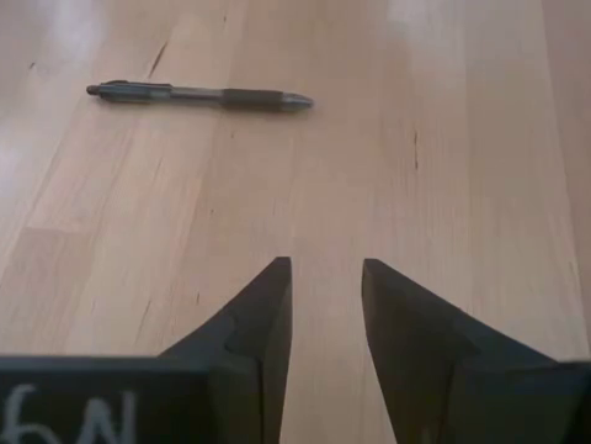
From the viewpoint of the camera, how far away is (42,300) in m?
0.20

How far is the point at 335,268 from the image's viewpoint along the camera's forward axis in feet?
0.63

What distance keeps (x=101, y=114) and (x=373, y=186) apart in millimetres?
170

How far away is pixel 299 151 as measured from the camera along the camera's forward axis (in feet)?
0.73

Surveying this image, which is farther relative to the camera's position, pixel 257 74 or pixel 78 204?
pixel 257 74

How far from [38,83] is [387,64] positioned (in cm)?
22.5

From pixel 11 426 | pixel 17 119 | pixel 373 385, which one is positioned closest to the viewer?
pixel 11 426

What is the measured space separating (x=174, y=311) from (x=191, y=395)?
16.5cm

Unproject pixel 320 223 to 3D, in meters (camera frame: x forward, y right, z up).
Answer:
(0.203, 0.013, -0.001)

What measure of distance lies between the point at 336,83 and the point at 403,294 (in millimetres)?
184

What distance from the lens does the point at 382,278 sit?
0.09m

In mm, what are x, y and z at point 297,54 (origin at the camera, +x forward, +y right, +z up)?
(250, 1, 105)

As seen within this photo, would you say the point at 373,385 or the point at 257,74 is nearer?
the point at 373,385

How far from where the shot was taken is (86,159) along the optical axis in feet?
0.75

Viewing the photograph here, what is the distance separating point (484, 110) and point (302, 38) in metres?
0.12

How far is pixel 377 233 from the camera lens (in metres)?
0.20

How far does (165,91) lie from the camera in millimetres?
240

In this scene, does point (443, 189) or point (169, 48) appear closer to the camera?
point (443, 189)

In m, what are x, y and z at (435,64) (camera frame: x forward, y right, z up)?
(0.239, 0.083, 0.094)

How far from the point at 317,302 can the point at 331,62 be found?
5.83 inches

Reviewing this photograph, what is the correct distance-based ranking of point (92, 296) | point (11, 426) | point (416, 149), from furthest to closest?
point (416, 149)
point (92, 296)
point (11, 426)

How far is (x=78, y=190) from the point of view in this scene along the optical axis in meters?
0.22

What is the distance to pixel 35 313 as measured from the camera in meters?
0.19
